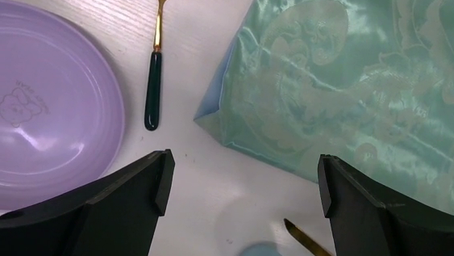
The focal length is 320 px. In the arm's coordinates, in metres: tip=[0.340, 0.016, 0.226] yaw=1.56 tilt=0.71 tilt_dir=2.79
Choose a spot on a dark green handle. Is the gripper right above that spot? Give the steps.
Dark green handle: pixel (155, 69)
Going straight down, the gripper lands at: (199, 98)
Gap right in the image ≈ -0.044 m
Gap up in the image ≈ 0.033 m
Image right, in the arm's axes = (cos(yaw), sin(yaw)) = (cos(1.56), sin(1.56)) = (0.011, 1.000)
Image up, in the arm's axes = (-sin(yaw), cos(yaw)) = (-1.000, 0.011)
Move = gap right × image right + gap up × image up = -0.044 × (0.011, 1.000) + 0.033 × (-1.000, 0.011) = (-0.033, -0.044) m
Target = tip + move = (0.340, 0.016) + (-0.033, -0.044) = (0.307, -0.028) m
Distance to move = √((-0.033)² + (-0.044)²) = 0.055 m
Lined up (within 0.02 m)? 0.055 ≥ 0.02, so no
